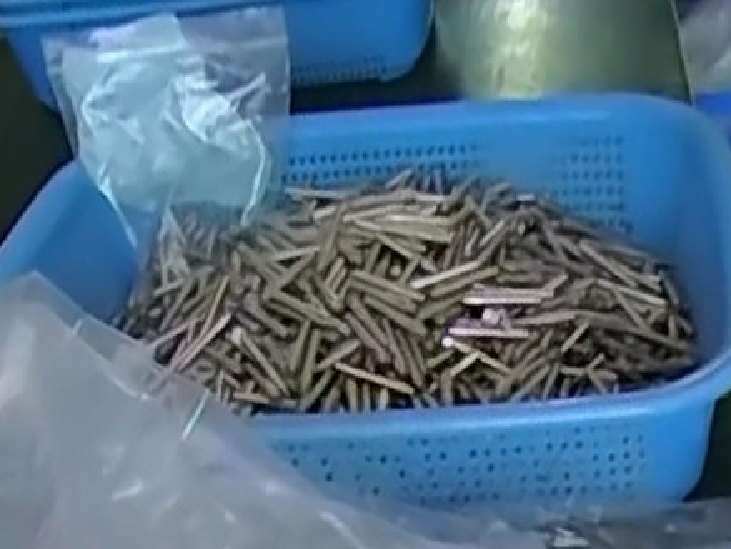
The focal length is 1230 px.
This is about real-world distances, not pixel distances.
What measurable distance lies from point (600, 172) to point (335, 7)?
0.764ft

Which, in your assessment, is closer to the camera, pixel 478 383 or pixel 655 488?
pixel 655 488

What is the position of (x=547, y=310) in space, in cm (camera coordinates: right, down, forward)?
(6.8, 1.3, 45.5)

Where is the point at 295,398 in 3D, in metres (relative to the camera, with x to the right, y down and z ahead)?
(-0.025, 0.044, 0.432)

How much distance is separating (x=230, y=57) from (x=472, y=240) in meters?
0.131

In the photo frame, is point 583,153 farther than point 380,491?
Yes

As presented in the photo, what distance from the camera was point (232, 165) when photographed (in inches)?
21.11

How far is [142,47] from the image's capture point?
1.684 feet

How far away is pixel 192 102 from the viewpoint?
52.5 cm

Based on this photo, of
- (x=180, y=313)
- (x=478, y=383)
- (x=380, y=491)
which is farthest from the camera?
(x=180, y=313)

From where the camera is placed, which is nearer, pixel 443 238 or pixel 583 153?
pixel 443 238

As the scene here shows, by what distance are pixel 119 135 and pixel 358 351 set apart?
6.16 inches

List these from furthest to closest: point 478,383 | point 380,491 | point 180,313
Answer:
point 180,313
point 478,383
point 380,491

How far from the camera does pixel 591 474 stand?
15.40 inches

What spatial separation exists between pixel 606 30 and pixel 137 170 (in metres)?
0.417

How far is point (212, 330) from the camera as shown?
48.1cm

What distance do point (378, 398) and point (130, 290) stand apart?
162mm

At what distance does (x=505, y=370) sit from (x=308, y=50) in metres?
0.353

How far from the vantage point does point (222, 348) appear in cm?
46.8

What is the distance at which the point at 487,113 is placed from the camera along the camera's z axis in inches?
20.84

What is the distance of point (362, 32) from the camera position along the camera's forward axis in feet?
2.378

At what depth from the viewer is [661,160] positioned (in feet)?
1.652

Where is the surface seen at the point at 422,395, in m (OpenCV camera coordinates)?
(0.020, 0.043, 0.434)
